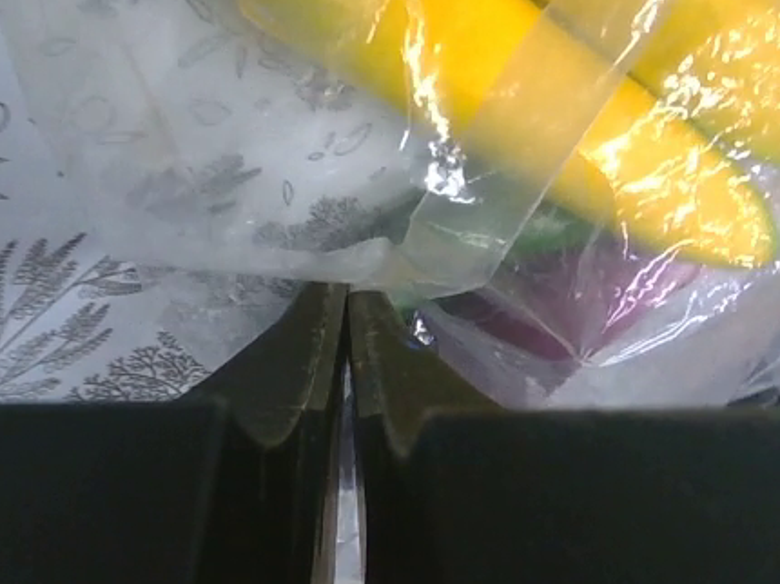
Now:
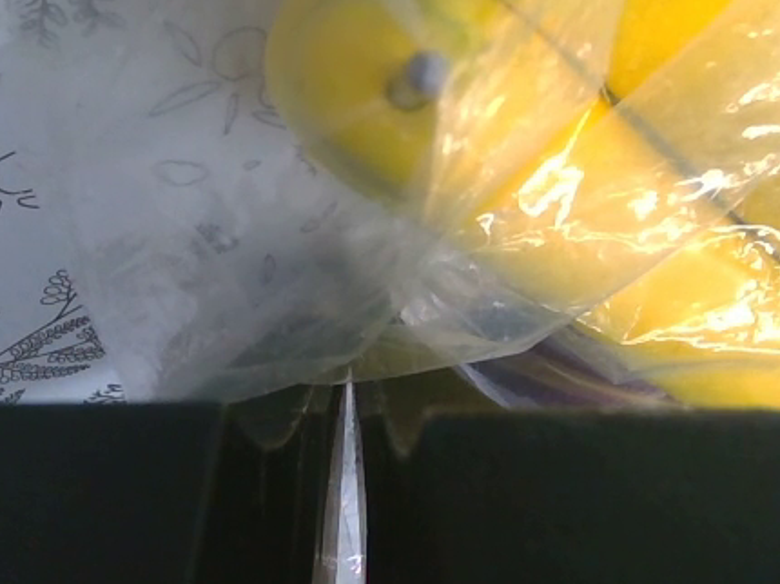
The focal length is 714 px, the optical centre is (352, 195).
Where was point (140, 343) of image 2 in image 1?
[194, 262]
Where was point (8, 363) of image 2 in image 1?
[95, 280]
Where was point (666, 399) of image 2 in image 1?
[615, 250]
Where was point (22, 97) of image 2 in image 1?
[90, 55]
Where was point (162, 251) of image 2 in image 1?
[201, 178]
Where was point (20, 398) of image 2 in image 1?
[107, 312]
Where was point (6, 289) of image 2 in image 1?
[90, 213]
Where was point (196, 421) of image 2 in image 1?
on the gripper
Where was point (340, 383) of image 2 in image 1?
on the gripper
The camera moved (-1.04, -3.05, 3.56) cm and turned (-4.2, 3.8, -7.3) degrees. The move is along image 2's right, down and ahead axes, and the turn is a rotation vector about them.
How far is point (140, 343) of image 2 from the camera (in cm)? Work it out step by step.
Same point in image 1: (194, 262)
Lens distortion: small
Without the rotation = (194, 262) rotated by (4.2, -3.8, 7.3) degrees = (140, 186)
Parallax in y = 186 - 343 = -157 px
Pixels from centre = 186 - 195 = -9 px
Depth = (focal length × move down - pixels from centre × move ahead) / parallax = (714 × (-3.05) - (-9) × 3.56) / (-157) = (-2177.7 - (-32.04)) / (-157) = -2145.66 / (-157) = 13.7 cm
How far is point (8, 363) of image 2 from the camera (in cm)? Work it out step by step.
Same point in image 1: (95, 280)
Lens distortion: small
Without the rotation = (95, 280) rotated by (4.2, -3.8, 7.3) degrees = (36, 192)
Parallax in y = 192 - 363 = -171 px
Pixels from centre = 192 - 195 = -3 px
Depth = (focal length × move down - pixels from centre × move ahead) / parallax = (714 × (-3.05) - (-3) × 3.56) / (-171) = (-2177.7 - (-10.68)) / (-171) = -2167.02 / (-171) = 12.7 cm
